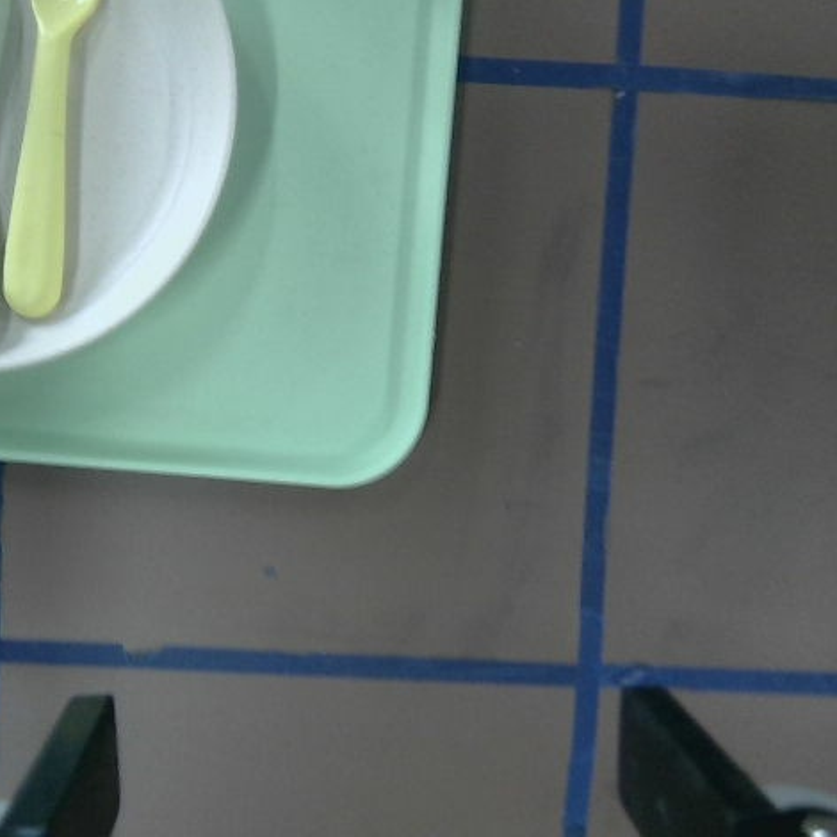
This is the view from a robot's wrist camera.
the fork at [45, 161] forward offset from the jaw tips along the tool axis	16.1 centimeters
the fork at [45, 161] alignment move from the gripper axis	left: 10.9 centimeters / up: 13.5 centimeters
